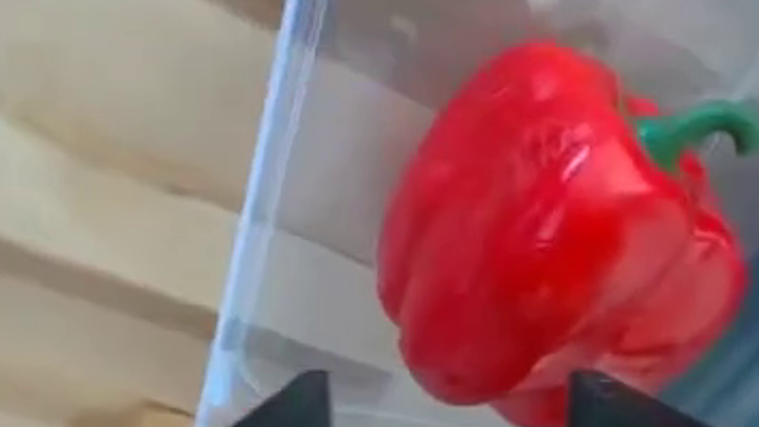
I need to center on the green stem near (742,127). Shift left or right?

Right.

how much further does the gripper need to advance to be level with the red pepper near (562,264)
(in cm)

~2.1 centimeters.

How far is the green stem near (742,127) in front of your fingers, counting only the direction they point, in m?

~0.099 meters.

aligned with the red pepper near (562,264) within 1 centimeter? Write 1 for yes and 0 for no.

0

